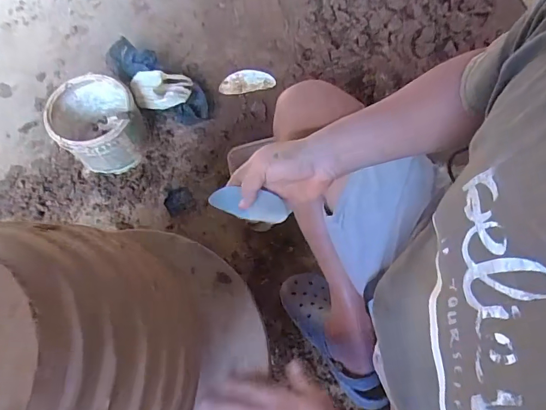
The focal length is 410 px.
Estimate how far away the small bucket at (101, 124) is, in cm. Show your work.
Edge pixels: (43, 123), (145, 123)
Real span ≈ 23.0 cm
Span in pixels = 145 - 43 = 102 px
Distance = focal length × real span / span in pixels = 410 × 23.0 / 102 = 92.5 cm
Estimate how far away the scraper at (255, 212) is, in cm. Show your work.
Edge pixels: (208, 199), (291, 211)
Real span ≈ 10.9 cm
Span in pixels = √((291 - 208)² + (211 - 199)²) = 84 px
Distance = focal length × real span / span in pixels = 410 × 10.9 / 84 = 53.2 cm
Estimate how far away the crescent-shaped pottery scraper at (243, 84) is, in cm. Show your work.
Edge pixels: (218, 90), (275, 79)
Real span ≈ 14.7 cm
Span in pixels = √((275 - 218)² + (90 - 79)²) = 58 px
Distance = focal length × real span / span in pixels = 410 × 14.7 / 58 = 103.9 cm
